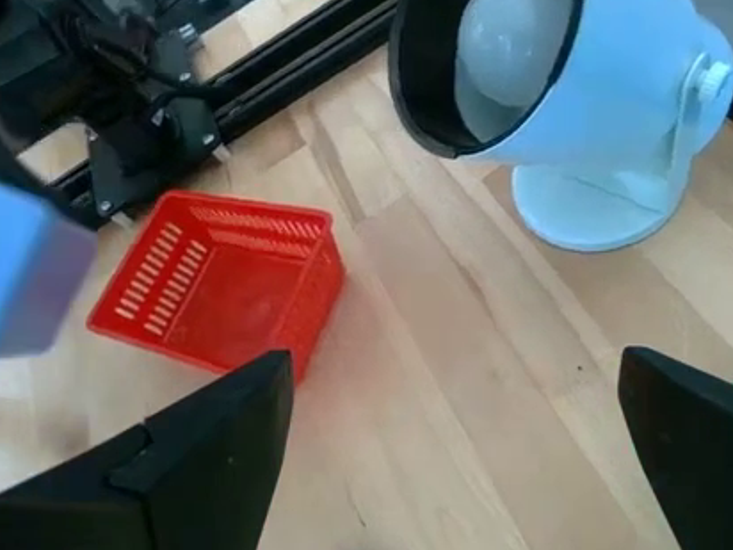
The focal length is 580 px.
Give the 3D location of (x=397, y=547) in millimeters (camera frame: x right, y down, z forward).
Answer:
(17, 143, 302)

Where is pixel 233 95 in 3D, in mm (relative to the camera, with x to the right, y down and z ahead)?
(-120, -165, 540)

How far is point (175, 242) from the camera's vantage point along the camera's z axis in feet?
1.43

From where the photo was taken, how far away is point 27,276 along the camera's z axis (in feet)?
0.53

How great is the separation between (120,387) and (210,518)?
1.306 feet

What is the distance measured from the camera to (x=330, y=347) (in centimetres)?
37.9

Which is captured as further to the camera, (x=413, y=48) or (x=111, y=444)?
(x=413, y=48)

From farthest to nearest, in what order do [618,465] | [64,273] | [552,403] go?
1. [552,403]
2. [618,465]
3. [64,273]

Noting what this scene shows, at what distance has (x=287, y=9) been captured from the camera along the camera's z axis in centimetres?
59.9

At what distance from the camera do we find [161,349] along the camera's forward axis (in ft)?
1.23

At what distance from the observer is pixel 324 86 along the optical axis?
20.26 inches

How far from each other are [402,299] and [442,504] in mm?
129

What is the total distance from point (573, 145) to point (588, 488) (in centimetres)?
16.7

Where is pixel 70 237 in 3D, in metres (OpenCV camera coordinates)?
(-0.085, -0.011, 0.172)

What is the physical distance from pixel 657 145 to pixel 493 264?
0.12 metres

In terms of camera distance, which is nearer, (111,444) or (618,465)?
(111,444)

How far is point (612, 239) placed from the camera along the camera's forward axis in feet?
1.07

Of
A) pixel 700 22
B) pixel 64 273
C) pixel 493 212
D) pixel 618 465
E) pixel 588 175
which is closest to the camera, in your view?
pixel 64 273

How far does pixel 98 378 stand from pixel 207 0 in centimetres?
192.5

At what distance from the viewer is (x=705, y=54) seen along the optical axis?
9.27 inches

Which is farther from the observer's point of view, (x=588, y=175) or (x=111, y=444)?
(x=588, y=175)

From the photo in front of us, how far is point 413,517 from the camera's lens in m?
0.31

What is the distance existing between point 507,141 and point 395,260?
7.05 inches
